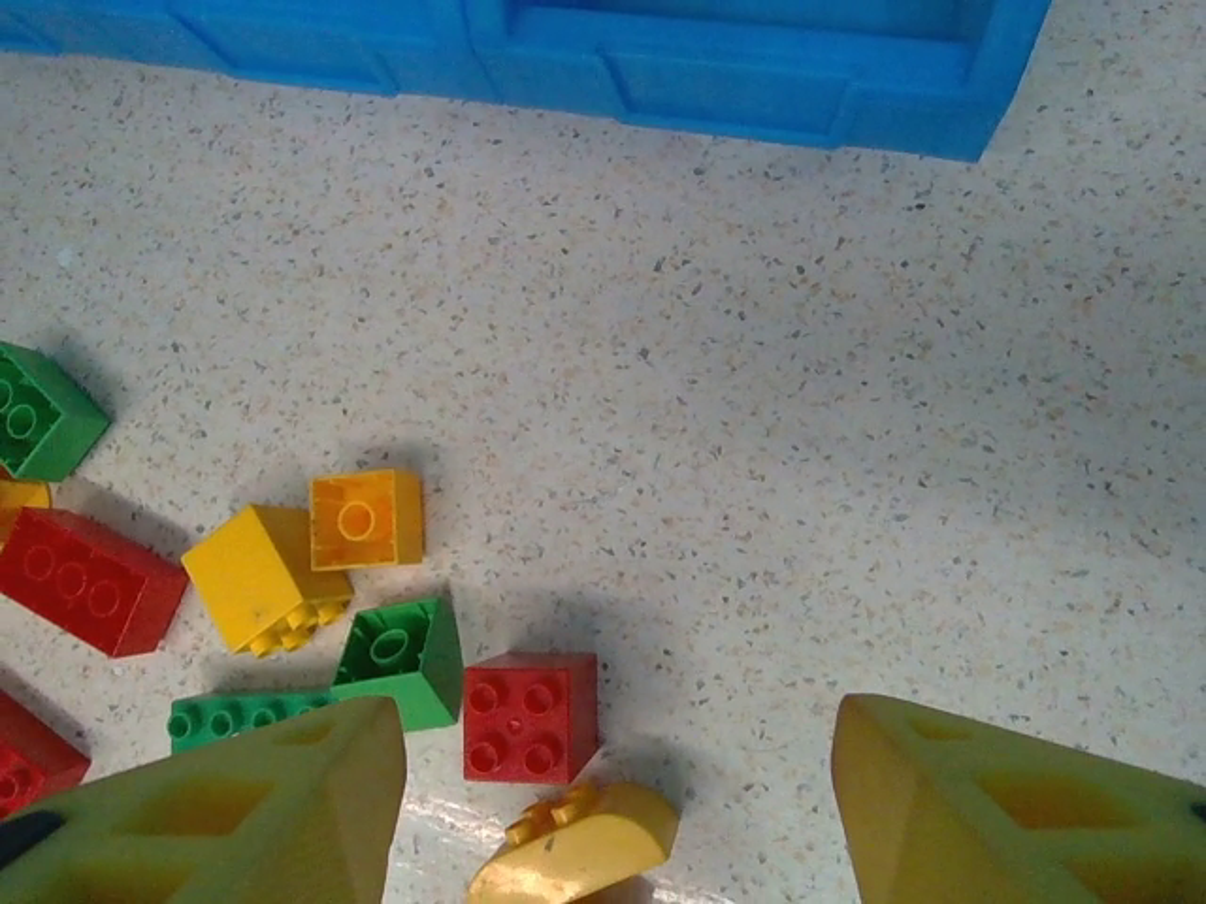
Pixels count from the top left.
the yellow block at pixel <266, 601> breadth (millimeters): 36
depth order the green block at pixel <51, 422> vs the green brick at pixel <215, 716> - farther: green block
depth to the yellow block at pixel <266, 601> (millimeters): 236
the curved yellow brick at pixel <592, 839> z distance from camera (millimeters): 206
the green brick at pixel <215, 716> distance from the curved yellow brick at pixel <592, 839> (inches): 5.2
